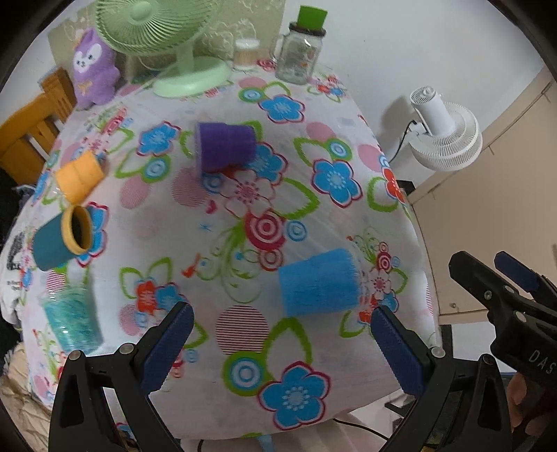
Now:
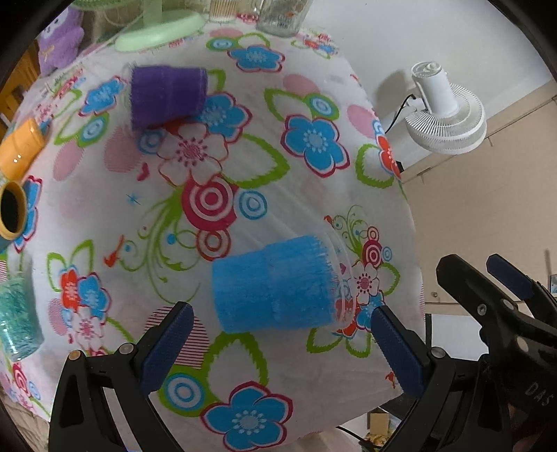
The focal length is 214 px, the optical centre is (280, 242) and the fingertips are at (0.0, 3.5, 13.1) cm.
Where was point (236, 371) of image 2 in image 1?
[287, 353]
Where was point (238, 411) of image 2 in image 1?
[288, 388]
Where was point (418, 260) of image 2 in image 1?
[422, 266]
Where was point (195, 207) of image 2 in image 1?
[255, 233]
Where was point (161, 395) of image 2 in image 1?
[225, 377]
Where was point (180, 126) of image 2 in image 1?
[235, 172]
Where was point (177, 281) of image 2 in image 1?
[245, 286]
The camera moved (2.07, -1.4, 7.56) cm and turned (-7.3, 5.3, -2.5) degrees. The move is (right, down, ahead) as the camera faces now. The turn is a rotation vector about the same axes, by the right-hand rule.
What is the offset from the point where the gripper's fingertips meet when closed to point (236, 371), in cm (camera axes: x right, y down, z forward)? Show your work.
Same point in image 1: (287, 353)
Lens distortion: too large to triangulate
Depth ≈ 15.6 cm
Right of the camera ≈ -3.8 cm
Down from the camera ≈ 11.0 cm
From the fingertips = (right, down, depth) − fingertips = (-3.8, 11.0, 15.6) − (0.0, 3.5, 13.1) = (-3.8, 7.5, 2.5) cm
Between the fingers? no
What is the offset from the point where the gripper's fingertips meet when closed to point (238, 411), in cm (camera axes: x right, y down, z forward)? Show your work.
Same point in image 1: (288, 388)
Lens distortion: too large to triangulate
Depth ≈ 14.7 cm
Right of the camera ≈ -3.8 cm
Down from the camera ≈ 15.5 cm
From the fingertips = (right, down, depth) − fingertips = (-3.8, 15.5, 14.7) − (0.0, 3.5, 13.1) = (-3.8, 12.0, 1.6) cm
Between the fingers? no
